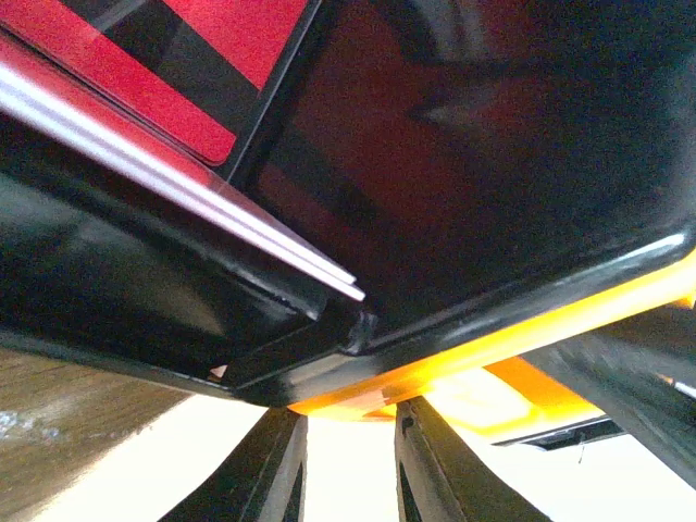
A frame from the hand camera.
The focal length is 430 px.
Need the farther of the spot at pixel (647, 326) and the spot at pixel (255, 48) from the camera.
the spot at pixel (255, 48)
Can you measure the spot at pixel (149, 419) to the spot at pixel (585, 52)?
about 0.105 meters
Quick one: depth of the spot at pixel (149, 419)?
about 0.090 meters
